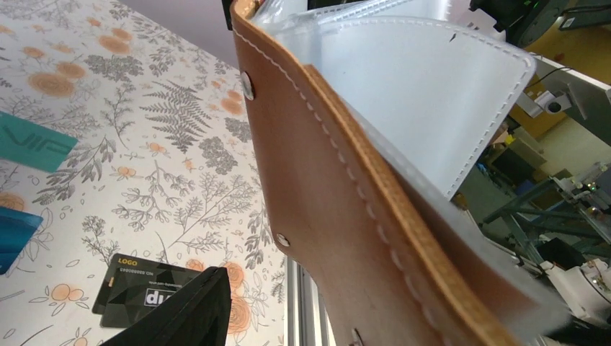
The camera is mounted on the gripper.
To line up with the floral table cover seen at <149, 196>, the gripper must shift left.
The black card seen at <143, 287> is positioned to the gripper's left.
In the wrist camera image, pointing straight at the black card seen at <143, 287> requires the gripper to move down.
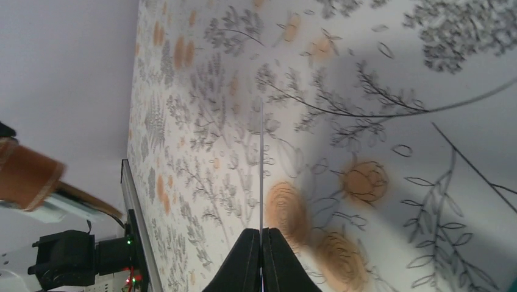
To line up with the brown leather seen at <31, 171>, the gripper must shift left.
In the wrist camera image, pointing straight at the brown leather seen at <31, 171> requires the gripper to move up.
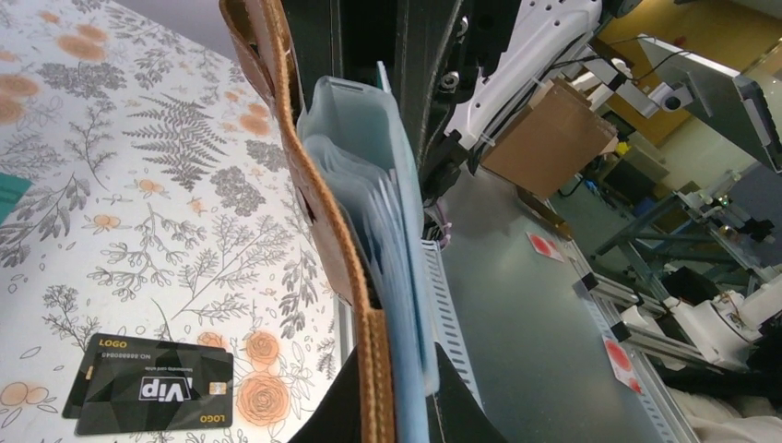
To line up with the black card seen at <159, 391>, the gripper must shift left.
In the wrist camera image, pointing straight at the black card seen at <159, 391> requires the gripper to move down.
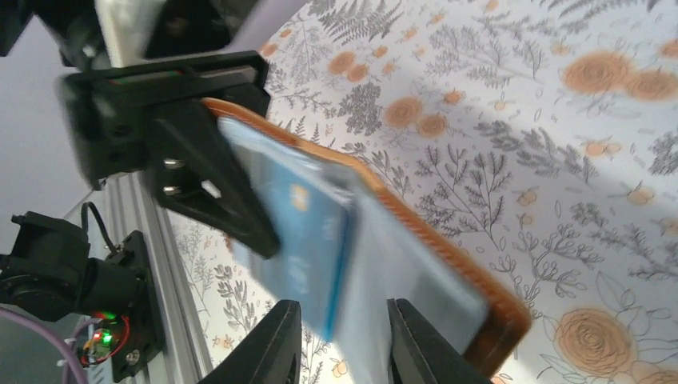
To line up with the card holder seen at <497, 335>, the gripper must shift right.
